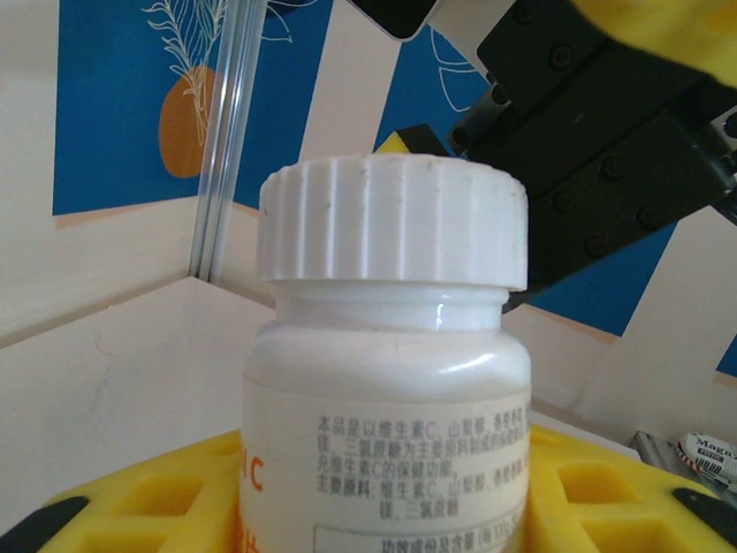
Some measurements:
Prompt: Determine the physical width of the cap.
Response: 1.4 centimetres

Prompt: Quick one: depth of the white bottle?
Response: 4.9 centimetres

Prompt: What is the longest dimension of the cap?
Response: 3.7 centimetres

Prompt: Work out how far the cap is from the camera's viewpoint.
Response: 5.2 centimetres

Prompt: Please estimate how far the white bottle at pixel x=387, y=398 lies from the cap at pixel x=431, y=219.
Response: 2.0 centimetres

